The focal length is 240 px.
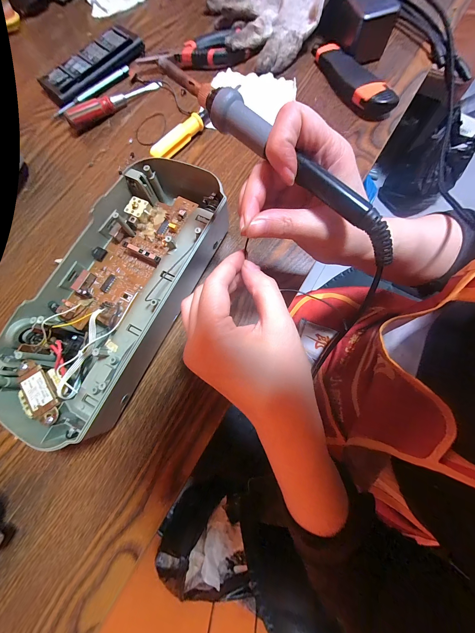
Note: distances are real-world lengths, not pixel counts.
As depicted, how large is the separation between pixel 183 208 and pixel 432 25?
44.4 cm

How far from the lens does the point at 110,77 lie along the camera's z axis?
34.7 cm

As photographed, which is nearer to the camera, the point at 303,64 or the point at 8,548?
the point at 8,548

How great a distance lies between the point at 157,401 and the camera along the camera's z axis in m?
0.237

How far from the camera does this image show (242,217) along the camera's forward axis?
146 millimetres

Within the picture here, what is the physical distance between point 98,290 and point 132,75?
13.47 inches

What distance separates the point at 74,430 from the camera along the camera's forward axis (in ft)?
0.664

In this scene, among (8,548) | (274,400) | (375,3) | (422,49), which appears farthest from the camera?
(422,49)

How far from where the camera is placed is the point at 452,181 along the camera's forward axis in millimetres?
934

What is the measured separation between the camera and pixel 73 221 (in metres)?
0.300

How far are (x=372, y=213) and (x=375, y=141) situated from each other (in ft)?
0.873

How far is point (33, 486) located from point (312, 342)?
386mm

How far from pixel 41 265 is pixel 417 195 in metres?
1.304

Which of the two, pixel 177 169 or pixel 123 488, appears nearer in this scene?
pixel 123 488

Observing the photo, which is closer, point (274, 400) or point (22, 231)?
point (274, 400)

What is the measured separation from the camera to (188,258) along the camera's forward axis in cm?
23.3

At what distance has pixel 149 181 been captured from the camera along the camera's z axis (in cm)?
25.9

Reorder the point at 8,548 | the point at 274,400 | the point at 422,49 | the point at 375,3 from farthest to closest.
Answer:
the point at 422,49 > the point at 375,3 > the point at 8,548 > the point at 274,400

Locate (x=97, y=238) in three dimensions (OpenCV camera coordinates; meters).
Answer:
(-0.151, -0.085, 0.257)

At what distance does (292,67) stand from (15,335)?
48.2cm

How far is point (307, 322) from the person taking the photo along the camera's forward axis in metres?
0.421

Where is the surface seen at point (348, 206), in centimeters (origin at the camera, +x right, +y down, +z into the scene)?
(6.5, -6.5, 13.9)

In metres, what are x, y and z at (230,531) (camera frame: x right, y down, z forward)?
(-0.018, 0.562, 0.621)
